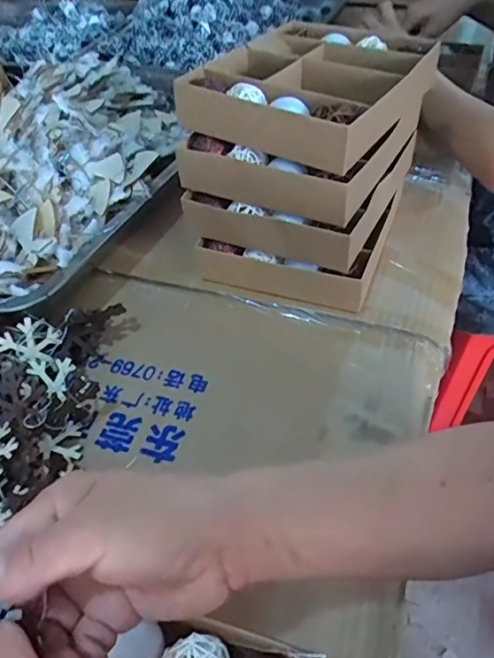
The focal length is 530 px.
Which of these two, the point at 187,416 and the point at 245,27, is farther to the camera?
the point at 245,27

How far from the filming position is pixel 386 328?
1.566 feet

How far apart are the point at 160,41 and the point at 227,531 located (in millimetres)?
805

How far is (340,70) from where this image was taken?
47.6 cm

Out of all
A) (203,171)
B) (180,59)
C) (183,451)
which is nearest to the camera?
(183,451)

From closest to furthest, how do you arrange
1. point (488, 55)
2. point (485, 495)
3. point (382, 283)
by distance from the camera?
1. point (485, 495)
2. point (382, 283)
3. point (488, 55)

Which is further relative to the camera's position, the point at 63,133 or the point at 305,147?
the point at 63,133

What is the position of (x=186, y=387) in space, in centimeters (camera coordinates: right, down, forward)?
(-5.1, 5.0, 44.7)

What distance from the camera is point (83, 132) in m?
0.573

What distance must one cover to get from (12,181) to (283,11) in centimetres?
62.6

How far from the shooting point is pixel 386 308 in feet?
1.599

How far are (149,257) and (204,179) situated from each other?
0.385ft

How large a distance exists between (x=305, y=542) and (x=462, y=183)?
1.809 feet

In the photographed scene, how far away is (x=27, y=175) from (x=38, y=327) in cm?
15.4

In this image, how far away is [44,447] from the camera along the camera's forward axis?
1.339ft

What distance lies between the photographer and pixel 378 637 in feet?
1.056

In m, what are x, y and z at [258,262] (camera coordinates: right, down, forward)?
(0.010, -0.062, 0.488)

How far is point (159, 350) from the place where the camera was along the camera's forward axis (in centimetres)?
47.7

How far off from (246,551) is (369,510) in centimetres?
6.5

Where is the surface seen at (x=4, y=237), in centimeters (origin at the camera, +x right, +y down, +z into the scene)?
(-21.9, -8.3, 47.9)

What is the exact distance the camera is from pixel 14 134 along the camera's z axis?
550 mm

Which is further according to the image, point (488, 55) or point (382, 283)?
point (488, 55)

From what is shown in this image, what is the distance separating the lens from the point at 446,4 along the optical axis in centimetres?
62.0
